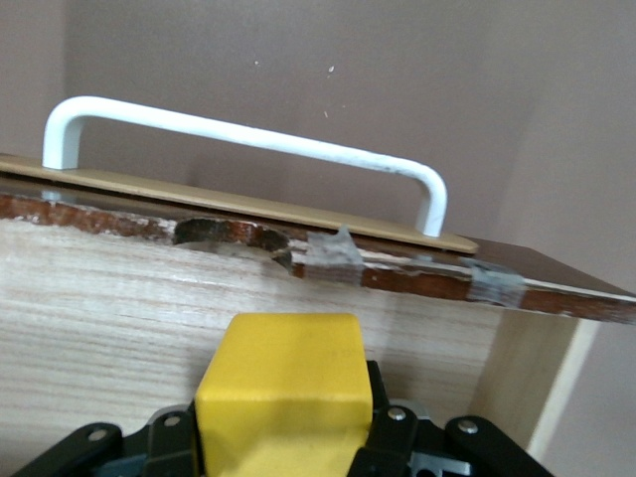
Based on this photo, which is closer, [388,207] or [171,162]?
[171,162]

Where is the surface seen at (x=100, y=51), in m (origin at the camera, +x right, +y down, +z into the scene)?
(-0.153, -0.131, 0.265)

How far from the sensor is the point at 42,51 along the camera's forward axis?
0.262 meters

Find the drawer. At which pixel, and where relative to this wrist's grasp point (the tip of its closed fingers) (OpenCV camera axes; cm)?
[119, 318], offset (-9.3, -1.9, 3.4)

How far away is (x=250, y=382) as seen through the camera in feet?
0.356

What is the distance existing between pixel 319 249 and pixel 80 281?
13.3 cm

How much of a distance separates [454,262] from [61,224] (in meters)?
0.135

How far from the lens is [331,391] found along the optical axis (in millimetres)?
106

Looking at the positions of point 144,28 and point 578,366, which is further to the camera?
point 144,28

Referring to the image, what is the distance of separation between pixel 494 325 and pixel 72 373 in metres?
0.235

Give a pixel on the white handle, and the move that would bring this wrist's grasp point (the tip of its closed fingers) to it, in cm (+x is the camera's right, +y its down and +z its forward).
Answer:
(249, 139), offset (-1.7, -9.9, -1.4)

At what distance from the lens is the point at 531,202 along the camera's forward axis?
327 millimetres

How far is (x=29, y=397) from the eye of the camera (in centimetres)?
20.7

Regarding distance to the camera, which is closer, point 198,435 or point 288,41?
point 198,435

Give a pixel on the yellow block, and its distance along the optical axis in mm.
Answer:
(283, 393), 105 mm

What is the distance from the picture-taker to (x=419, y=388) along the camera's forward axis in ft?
0.747

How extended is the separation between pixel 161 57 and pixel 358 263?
231 millimetres

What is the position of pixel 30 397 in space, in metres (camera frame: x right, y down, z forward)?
(-0.158, 0.085, 0.207)

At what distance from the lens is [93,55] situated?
0.265 meters

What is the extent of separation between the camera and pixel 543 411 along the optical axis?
0.636 feet
